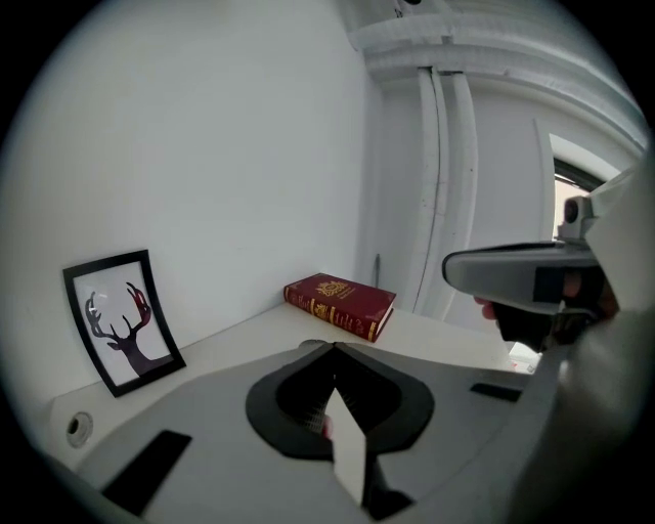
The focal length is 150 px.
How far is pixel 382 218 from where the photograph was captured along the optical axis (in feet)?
3.204

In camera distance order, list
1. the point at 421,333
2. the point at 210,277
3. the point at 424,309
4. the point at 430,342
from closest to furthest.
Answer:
the point at 210,277 < the point at 430,342 < the point at 421,333 < the point at 424,309

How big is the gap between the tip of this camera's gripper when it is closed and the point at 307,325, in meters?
0.251

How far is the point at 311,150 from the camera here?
0.397 metres

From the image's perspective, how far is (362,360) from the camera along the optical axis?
8.0 cm

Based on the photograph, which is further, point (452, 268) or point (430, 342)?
point (430, 342)

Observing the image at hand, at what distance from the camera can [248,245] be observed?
1.023 ft

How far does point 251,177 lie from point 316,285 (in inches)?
12.64

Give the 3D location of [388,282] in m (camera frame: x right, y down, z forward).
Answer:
(0.420, 0.138, 1.065)

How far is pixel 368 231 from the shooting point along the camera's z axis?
884 millimetres

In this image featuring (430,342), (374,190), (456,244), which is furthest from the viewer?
(374,190)

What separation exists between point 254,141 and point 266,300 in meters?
0.375

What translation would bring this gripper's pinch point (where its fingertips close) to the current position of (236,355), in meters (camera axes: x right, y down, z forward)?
(-0.176, 0.113, 0.121)

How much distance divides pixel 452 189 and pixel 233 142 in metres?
0.850

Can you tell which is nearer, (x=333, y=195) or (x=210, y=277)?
(x=210, y=277)

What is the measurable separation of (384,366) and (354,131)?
80.8cm

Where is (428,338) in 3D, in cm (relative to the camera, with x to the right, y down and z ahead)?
(22.9, 17.4, 30.4)

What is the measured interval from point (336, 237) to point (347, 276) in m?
0.236

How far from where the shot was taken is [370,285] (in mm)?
1100

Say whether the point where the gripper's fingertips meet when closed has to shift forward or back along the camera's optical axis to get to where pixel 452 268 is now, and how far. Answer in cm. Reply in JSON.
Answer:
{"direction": "back", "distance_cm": 2.2}

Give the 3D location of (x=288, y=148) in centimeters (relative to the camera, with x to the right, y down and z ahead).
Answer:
(-10.6, -29.3, 33.3)

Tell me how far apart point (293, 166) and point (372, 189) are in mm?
590

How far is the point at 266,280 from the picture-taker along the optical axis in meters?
0.369

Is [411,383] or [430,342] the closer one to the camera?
[411,383]

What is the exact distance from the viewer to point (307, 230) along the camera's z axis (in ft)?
1.510

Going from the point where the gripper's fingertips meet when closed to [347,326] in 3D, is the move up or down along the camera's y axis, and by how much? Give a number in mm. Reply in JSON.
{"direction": "down", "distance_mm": 83}

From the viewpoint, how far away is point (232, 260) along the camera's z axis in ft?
0.946
